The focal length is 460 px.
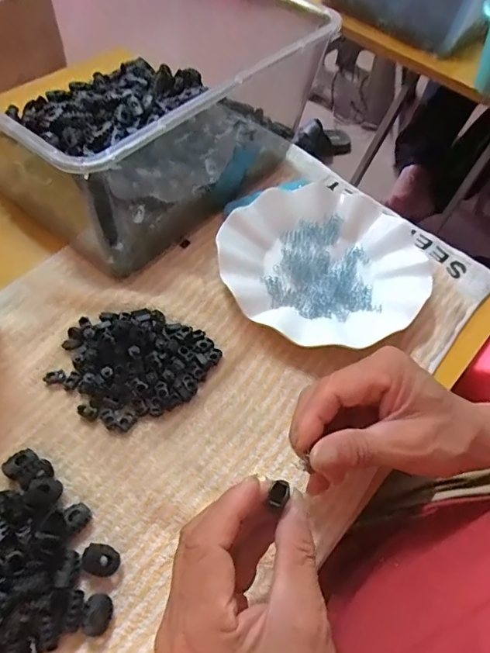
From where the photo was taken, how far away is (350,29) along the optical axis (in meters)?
0.70

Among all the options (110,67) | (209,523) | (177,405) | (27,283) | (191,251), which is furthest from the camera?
(110,67)

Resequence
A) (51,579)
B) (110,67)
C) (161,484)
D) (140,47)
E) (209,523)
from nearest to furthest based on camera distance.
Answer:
(209,523)
(51,579)
(161,484)
(110,67)
(140,47)

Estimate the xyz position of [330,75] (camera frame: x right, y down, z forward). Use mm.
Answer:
(253, -739, 1353)

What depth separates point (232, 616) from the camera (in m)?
0.20

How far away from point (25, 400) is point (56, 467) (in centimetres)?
6.0

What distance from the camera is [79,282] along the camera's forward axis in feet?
1.31

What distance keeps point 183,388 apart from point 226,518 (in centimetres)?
14.5

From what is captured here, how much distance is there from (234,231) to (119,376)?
0.17 meters

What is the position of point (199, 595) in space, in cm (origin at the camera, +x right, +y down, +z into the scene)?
(-2.0, 11.7, 19.9)

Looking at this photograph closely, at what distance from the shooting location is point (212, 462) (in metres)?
0.33

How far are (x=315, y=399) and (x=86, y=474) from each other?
0.17 m

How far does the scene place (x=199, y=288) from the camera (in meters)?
0.41

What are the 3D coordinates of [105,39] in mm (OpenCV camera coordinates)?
(-421, -868, 1390)

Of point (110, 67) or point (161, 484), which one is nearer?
point (161, 484)

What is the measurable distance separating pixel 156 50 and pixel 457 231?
1.01 metres

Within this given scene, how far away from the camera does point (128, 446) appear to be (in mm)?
331

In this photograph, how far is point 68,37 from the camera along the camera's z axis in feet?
4.59

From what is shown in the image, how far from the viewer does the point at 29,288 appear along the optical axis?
1.289 feet

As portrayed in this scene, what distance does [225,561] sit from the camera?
20.8 cm

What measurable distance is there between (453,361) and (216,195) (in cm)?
29.9

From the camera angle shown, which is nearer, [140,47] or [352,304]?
[352,304]

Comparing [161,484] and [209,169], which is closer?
[161,484]
